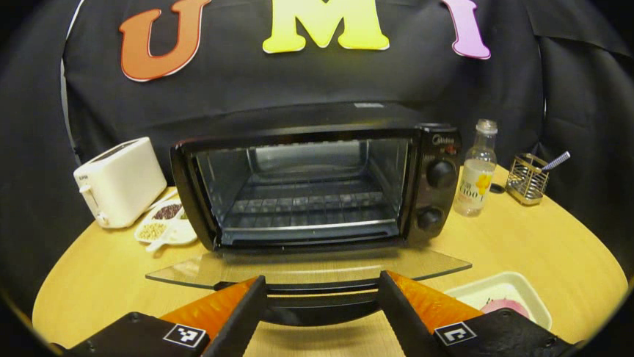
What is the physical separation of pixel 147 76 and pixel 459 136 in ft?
2.258

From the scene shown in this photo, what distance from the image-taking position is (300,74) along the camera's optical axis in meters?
0.498

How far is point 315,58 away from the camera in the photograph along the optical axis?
487 millimetres

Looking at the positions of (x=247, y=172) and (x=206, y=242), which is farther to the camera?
(x=247, y=172)

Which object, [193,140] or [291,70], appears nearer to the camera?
[193,140]

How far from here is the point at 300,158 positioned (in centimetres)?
45.6

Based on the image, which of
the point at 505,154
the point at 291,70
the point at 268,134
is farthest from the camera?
the point at 505,154

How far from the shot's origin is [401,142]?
243 mm

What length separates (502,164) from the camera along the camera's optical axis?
0.624 meters

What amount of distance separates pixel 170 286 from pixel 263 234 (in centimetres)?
16.5

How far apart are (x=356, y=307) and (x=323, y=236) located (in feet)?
0.503

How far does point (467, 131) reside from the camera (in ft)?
1.897

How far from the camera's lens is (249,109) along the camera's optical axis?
1.684 feet

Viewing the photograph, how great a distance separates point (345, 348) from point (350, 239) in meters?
0.152

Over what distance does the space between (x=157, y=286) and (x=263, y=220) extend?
199 millimetres

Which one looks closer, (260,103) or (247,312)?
(247,312)

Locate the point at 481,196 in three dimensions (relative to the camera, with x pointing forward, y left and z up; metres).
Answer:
(0.313, -0.266, -0.033)

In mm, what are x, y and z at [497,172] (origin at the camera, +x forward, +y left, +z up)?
(476, -465, 20)

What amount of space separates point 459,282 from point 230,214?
0.329 metres

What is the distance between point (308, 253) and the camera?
30.8 centimetres

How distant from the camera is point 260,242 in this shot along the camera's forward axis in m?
0.287

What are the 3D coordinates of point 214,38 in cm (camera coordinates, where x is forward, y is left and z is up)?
(43.8, 25.4, 38.9)

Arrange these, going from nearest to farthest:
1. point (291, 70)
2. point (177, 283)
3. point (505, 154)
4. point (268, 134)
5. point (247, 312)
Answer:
point (247, 312), point (268, 134), point (177, 283), point (291, 70), point (505, 154)
